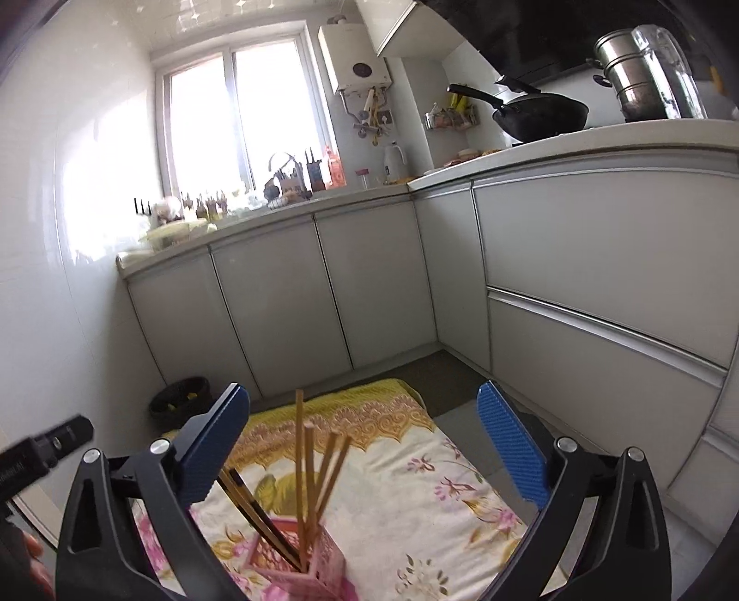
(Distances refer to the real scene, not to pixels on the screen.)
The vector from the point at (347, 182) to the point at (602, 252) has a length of 138.2 centimetres.
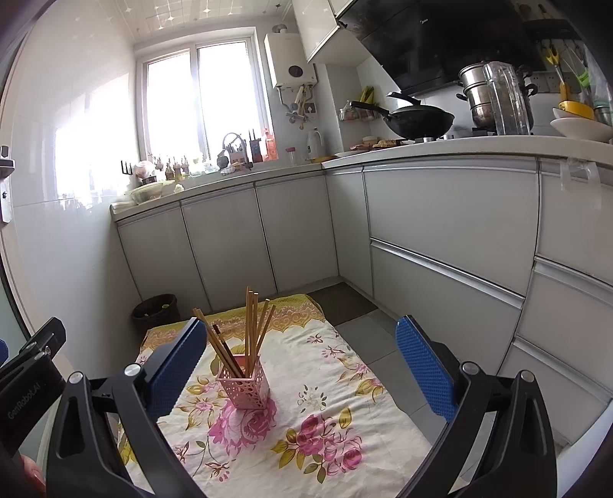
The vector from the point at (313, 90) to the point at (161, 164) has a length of 132.4 centimetres.
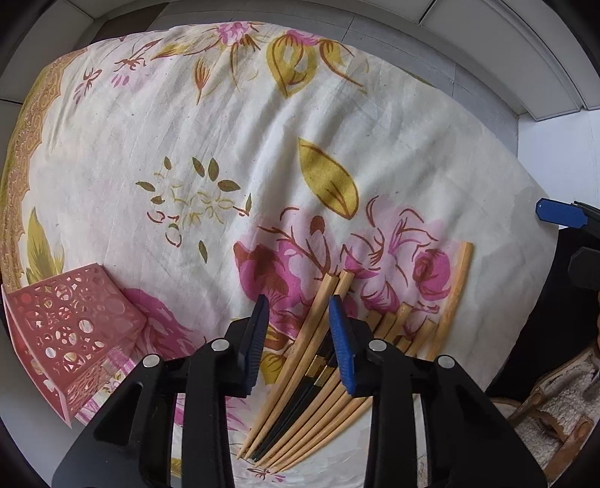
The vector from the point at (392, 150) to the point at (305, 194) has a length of 4.9 centimetres.
